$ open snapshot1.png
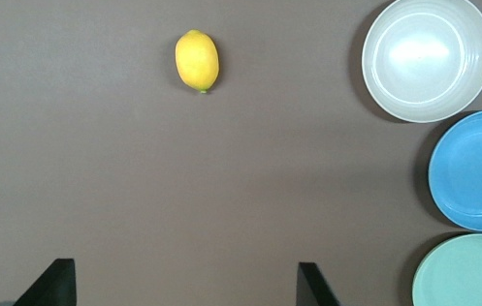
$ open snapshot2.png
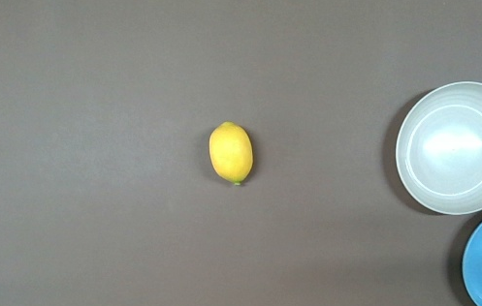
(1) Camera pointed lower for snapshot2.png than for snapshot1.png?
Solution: no
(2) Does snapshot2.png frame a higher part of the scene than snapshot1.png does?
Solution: yes
